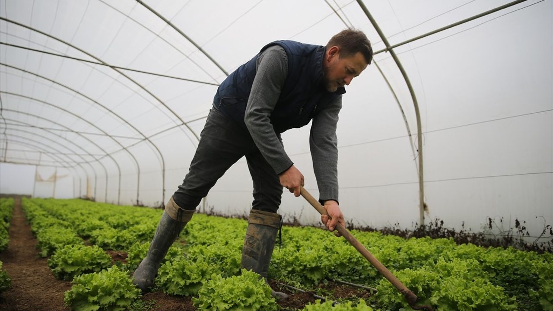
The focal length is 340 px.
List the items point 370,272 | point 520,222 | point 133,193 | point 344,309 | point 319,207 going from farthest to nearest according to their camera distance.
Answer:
1. point 133,193
2. point 520,222
3. point 370,272
4. point 319,207
5. point 344,309

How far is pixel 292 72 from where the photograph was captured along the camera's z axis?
242cm

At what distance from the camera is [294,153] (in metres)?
9.27

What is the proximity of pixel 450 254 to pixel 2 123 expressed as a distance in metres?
26.6

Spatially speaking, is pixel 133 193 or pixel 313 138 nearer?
pixel 313 138

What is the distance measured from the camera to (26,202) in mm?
20797

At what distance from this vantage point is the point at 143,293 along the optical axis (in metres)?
2.96

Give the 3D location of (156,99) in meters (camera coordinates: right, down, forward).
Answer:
(-4.10, -1.91, 11.59)

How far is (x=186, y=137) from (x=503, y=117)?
10394 mm

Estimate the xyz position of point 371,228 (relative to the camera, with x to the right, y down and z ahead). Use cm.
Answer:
(201, 154, 721)

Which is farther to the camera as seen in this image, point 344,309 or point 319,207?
point 319,207

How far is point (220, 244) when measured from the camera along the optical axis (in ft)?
14.2

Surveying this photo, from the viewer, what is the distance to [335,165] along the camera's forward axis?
269 cm

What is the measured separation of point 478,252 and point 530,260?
1.89 feet

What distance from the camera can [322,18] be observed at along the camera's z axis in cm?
626

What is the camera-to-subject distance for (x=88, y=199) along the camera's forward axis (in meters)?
32.3

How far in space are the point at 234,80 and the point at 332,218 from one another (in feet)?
4.29

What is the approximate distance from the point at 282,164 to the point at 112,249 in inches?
173

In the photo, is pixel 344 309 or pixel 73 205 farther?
pixel 73 205

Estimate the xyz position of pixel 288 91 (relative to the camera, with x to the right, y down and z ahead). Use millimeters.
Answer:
(88, -473, 2504)

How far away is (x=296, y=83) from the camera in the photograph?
2.46 meters

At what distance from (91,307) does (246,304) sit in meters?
1.16

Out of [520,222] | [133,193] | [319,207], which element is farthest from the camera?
[133,193]
